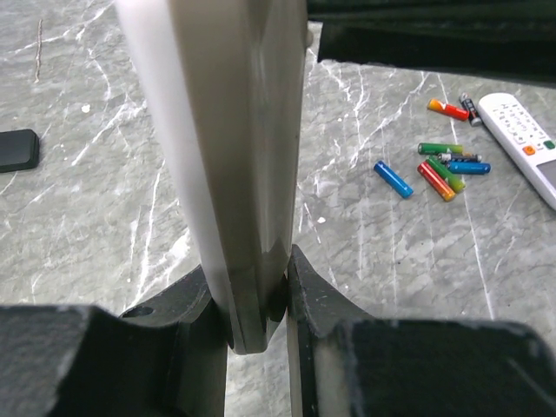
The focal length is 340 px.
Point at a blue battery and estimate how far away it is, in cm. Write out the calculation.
Position in the image: (383, 169)
Opposite edges: (376, 163), (410, 195)
Size in the image = √((410 − 376)² + (195 − 163)²) = 47 px
True size ≈ 4.4 cm
Distance = focal length × true size ÷ size in the image = 340 × 4.4 ÷ 47 = 31.8 cm
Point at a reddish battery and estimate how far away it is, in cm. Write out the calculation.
Position in the image: (437, 106)
Opposite edges: (428, 103), (468, 117)
Size in the image = √((468 − 428)² + (117 − 103)²) = 42 px
True size ≈ 4.5 cm
Distance = focal length × true size ÷ size in the image = 340 × 4.5 ÷ 42 = 36.4 cm
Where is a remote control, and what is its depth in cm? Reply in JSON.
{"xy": [514, 128], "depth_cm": 34.2}
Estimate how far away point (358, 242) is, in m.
0.293
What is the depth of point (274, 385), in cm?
23.6
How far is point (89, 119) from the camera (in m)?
0.332
